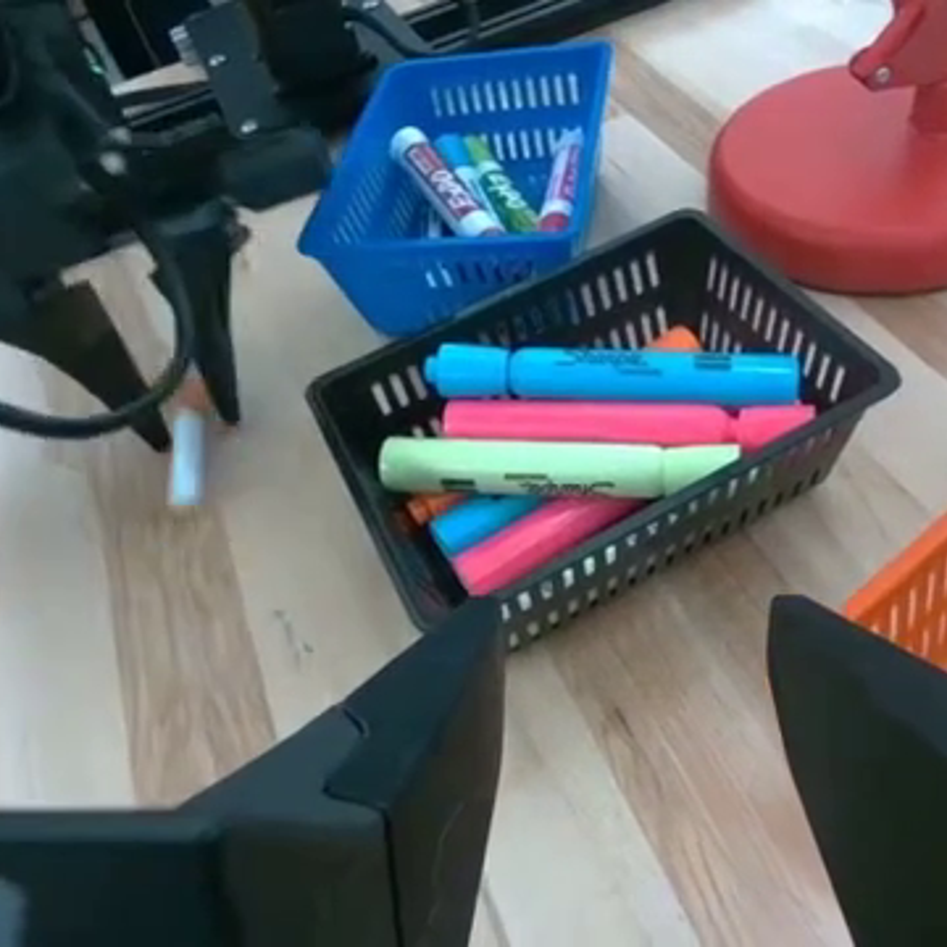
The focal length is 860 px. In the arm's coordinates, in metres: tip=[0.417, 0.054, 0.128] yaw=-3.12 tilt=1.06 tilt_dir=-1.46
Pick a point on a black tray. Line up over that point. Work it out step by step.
Black tray: pixel (606, 419)
Going straight down, the gripper lands at: (677, 899)
Offset right in the picture ≈ -0.011 m
Offset up in the picture ≈ 0.136 m
Picture right, in the arm's axes = (cos(yaw), sin(yaw)) = (cos(-3.12), sin(-3.12)) = (-1.000, -0.022)
Picture up, in the arm's axes = (-sin(yaw), cos(yaw)) = (0.022, -1.000)
Move = offset right × picture right + offset up × picture up = -0.011 × (-1.000, -0.022) + 0.136 × (0.022, -1.000) = (0.014, -0.136) m
Target = tip + move = (0.417, 0.054) + (0.014, -0.136) = (0.431, -0.082) m
Length of the move = √(0.014² + (-0.136)²) = 0.137 m
Lined up already (within 0.02 m)? 0.137 ≥ 0.02, so no
